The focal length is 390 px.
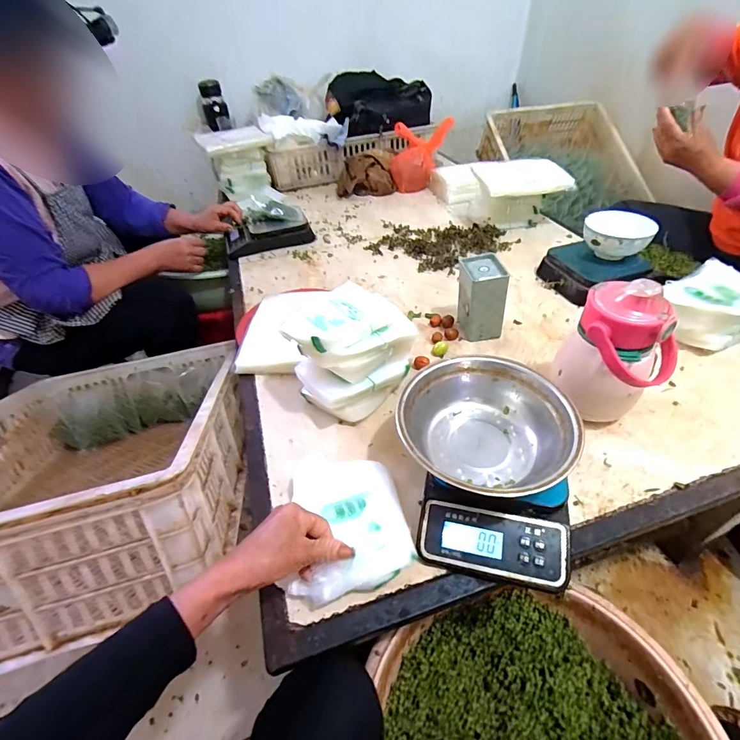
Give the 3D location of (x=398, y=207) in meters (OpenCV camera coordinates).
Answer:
(0.083, -0.473, 1.143)

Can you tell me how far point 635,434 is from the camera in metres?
0.524

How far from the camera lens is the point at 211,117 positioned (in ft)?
4.337

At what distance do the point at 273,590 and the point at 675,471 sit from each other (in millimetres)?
488

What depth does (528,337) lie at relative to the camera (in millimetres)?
685

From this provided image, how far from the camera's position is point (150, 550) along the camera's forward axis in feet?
1.242

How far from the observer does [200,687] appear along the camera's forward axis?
28.17 inches

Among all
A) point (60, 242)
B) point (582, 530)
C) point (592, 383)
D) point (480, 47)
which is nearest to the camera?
point (582, 530)

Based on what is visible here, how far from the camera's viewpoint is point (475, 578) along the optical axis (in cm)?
41.0

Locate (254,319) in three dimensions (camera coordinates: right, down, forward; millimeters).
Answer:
(-213, -94, 726)

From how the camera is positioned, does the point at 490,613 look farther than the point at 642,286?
Yes

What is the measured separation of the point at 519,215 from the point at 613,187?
2.063 feet

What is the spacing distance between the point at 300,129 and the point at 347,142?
5.87 inches

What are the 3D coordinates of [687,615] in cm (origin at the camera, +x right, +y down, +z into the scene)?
(61.7, 47.7, 76.4)

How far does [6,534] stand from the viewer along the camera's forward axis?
1.116 ft

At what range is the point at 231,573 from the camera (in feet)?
1.079

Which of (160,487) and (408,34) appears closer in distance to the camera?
(160,487)

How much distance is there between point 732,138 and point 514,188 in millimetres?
484

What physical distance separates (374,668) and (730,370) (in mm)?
659

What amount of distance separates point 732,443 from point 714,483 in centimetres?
7.9

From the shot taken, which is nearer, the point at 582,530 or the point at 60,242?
the point at 582,530

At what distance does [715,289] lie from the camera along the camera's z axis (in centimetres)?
63.2

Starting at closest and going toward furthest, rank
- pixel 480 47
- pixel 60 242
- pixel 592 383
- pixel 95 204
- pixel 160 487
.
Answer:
pixel 160 487 < pixel 592 383 < pixel 60 242 < pixel 95 204 < pixel 480 47
